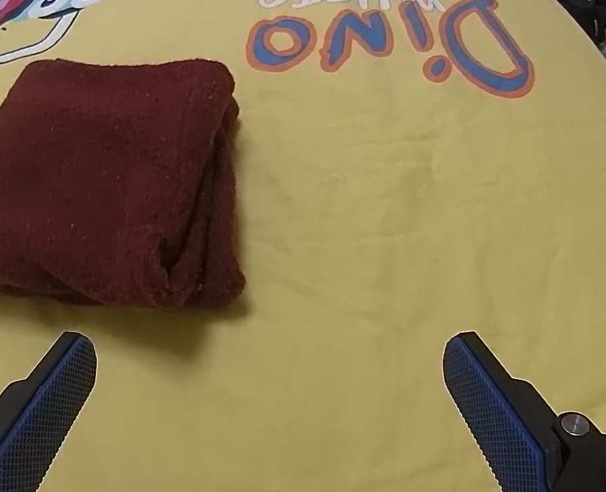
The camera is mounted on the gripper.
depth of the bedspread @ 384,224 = 0.331 meters
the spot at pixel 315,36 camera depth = 0.444 meters
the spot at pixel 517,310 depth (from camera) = 0.296 meters
